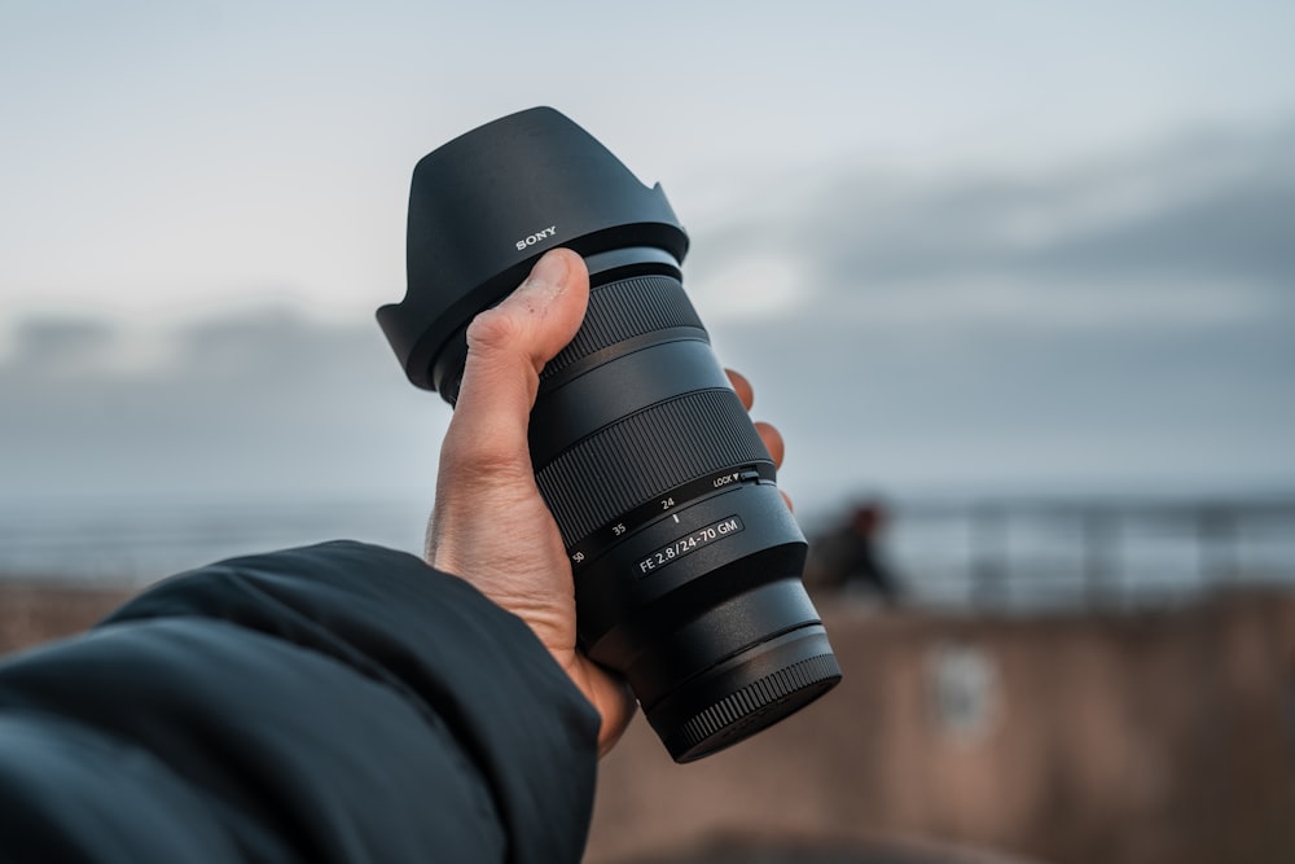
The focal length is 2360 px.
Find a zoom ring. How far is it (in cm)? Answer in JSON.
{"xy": [646, 460], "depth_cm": 71.2}
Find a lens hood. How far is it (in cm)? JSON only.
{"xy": [510, 222], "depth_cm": 72.2}
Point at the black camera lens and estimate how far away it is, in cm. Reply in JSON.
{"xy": [622, 429], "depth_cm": 71.2}
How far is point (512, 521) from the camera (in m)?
0.683
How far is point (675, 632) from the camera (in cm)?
71.6
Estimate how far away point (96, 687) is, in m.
0.485
